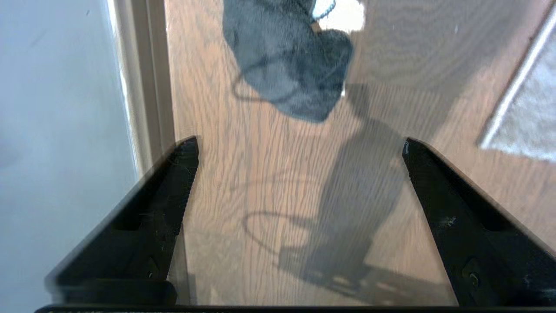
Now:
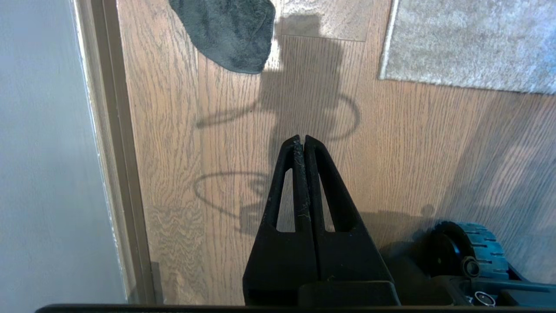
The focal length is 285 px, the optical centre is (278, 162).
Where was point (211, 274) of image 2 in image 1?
[244, 296]
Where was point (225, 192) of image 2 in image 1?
[267, 230]
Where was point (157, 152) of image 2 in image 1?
[200, 182]
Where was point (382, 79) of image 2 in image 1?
[483, 148]
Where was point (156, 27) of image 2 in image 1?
[208, 55]
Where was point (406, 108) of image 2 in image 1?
[508, 184]
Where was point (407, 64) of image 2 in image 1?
[526, 137]
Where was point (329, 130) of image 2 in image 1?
[398, 192]
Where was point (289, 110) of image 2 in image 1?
[352, 164]
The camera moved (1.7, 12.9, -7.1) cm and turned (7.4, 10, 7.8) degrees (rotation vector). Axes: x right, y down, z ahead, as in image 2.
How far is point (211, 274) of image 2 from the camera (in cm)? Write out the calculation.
Match in image 1: (244, 296)
Lens distortion: small
With the camera's turn undone = (244, 296) rotated by (-7.4, -10, -7.8) degrees = (211, 357)
Disparity in y = 357 - 274 = 83 px
Pixels from centre = 357 - 162 = 195 px
Depth = (focal length * move down - pixels from centre * move ahead) / disparity = (285 * 12.9 - 195 * (-7.1)) / 83 = (3676.5 - (-1384.5)) / 83 = 5061 / 83 = 61.0 cm
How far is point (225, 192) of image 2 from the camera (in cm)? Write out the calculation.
Match in image 1: (267, 230)
Lens distortion: small
With the camera's turn undone = (267, 230) rotated by (-7.4, -10, -7.8) degrees = (228, 277)
Disparity in y = 277 - 192 = 85 px
Pixels from centre = 277 - 162 = 115 px
Depth = (focal length * move down - pixels from centre * move ahead) / disparity = (285 * 12.9 - 115 * (-7.1)) / 85 = (3676.5 - (-816.5)) / 85 = 4493 / 85 = 52.9 cm
